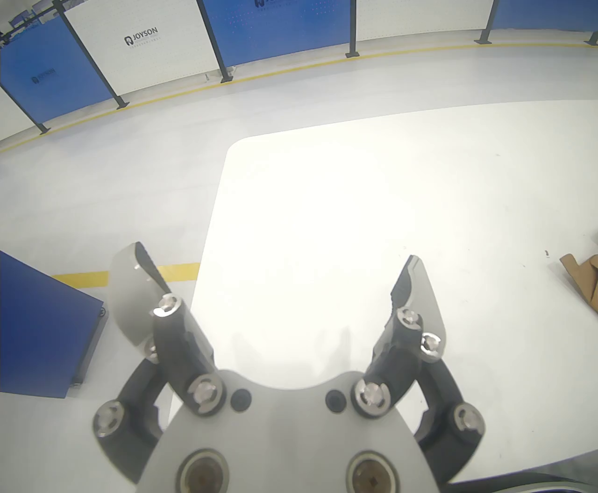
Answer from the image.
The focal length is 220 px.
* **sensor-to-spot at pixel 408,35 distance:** 2.31 m
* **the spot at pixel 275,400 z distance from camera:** 0.06 m
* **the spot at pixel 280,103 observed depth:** 2.06 m
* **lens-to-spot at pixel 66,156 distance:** 2.35 m
